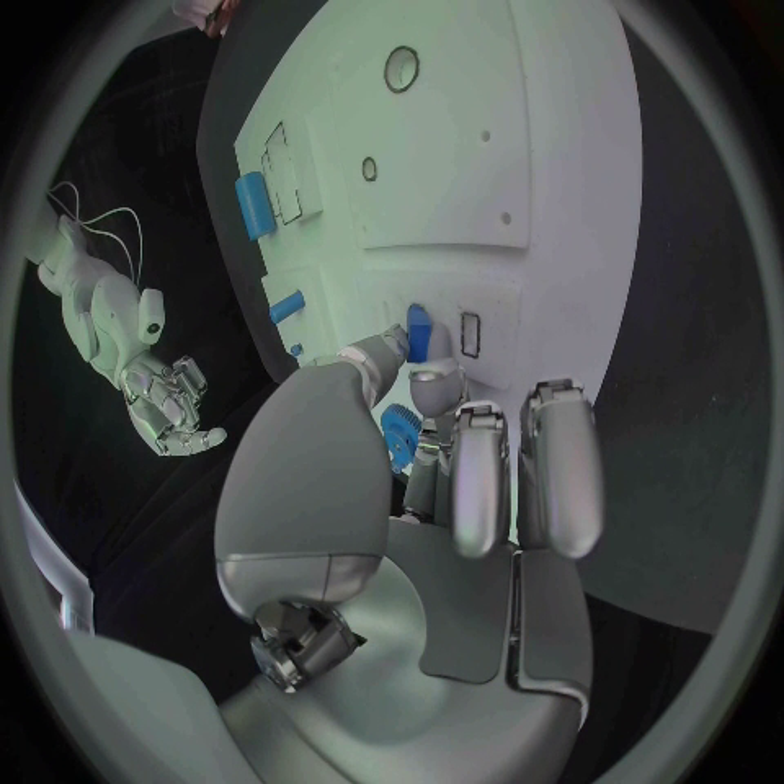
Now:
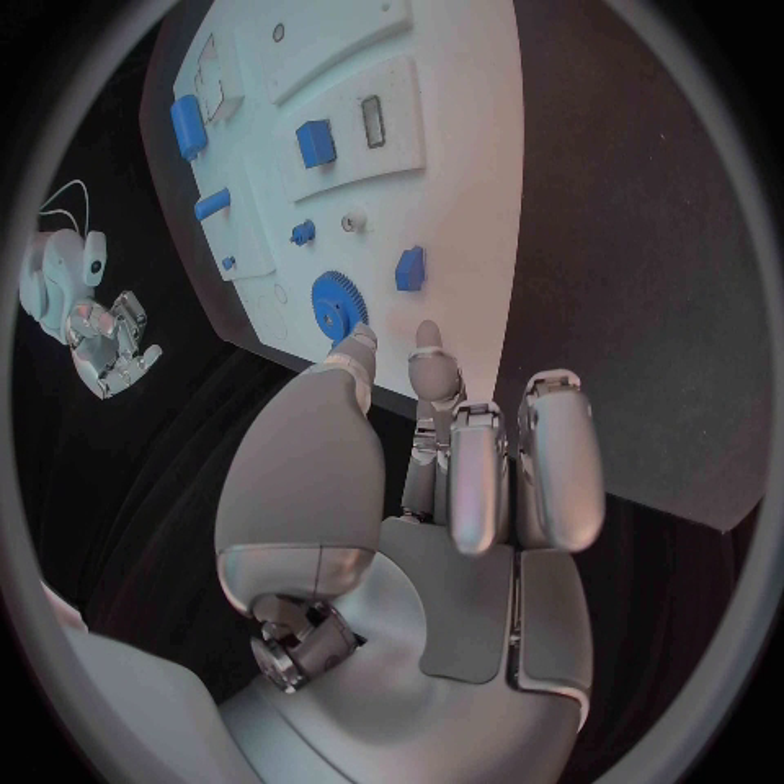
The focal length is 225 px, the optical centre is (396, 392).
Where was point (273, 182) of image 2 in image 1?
[352, 311]
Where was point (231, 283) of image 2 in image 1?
[290, 352]
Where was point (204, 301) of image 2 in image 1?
[256, 345]
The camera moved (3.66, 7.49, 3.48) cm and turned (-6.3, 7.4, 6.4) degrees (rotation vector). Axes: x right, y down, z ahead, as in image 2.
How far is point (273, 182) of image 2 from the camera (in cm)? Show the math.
In image 1: (352, 311)
Lens distortion: too large to triangulate
Depth by eye: about 14.5 cm
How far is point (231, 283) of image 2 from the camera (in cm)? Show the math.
In image 1: (290, 352)
Lens distortion: too large to triangulate
Depth by eye: about 29.8 cm
